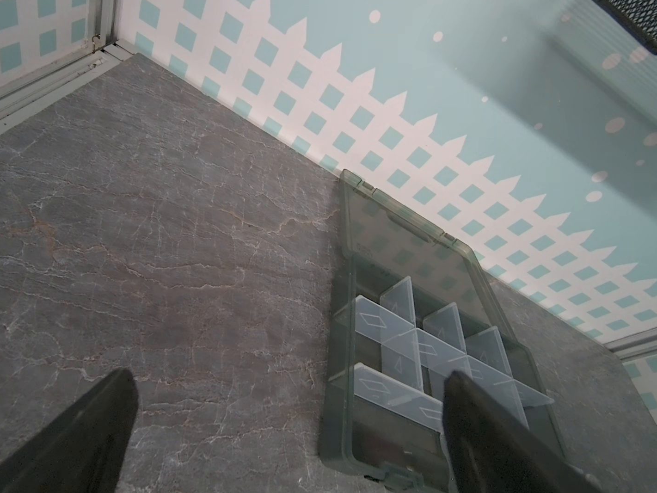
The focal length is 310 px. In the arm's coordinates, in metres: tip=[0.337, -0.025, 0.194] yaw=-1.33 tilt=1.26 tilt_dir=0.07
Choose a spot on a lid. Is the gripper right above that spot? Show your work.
Lid: at (385, 232)
Spot straight below the gripper: (155, 468)
Offset right in the image ≈ 0.288 m
Offset up in the image ≈ 0.299 m
Image right, in the arm's axes = (cos(yaw), sin(yaw)) = (cos(-1.33), sin(-1.33)) = (0.238, -0.971)
Image up, in the arm's axes = (-sin(yaw), cos(yaw)) = (0.971, 0.238)
Move = offset right · image right + offset up · image up = 0.288 · (0.238, -0.971) + 0.299 · (0.971, 0.238) = (0.359, -0.208) m
Target = tip + move = (0.337, -0.025) + (0.359, -0.208) = (0.696, -0.233) m
Length of the move = √(0.359² + (-0.208)²) = 0.415 m
Lined up (within 0.02 m)? 0.415 ≥ 0.02, so no
